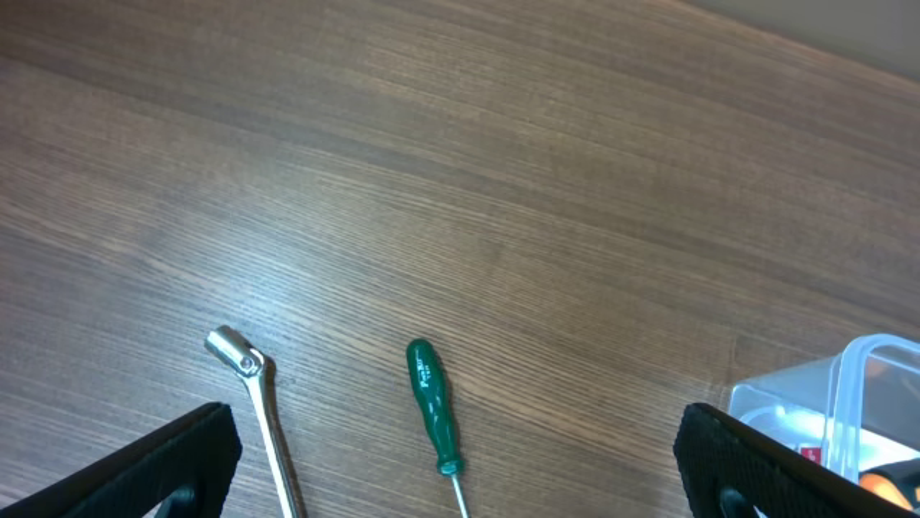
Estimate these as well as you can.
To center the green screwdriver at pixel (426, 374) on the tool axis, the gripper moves 1.9cm left and 9.8cm down.
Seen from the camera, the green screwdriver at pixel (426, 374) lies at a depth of 25.8cm.
